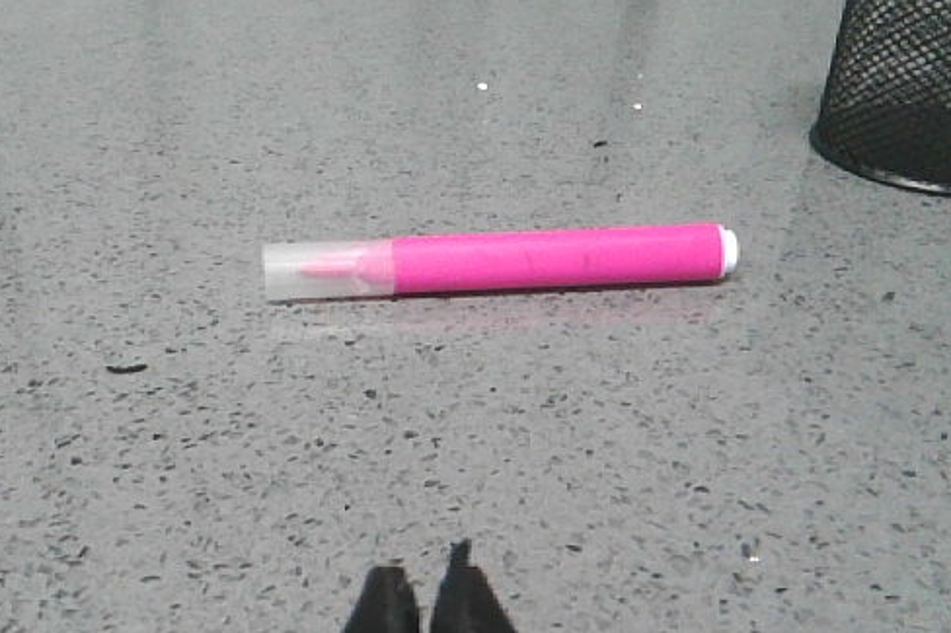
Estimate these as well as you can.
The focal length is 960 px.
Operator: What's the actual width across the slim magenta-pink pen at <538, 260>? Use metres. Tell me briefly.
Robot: About 0.016 m.
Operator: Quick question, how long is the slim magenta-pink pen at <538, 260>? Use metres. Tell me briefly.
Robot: around 0.130 m
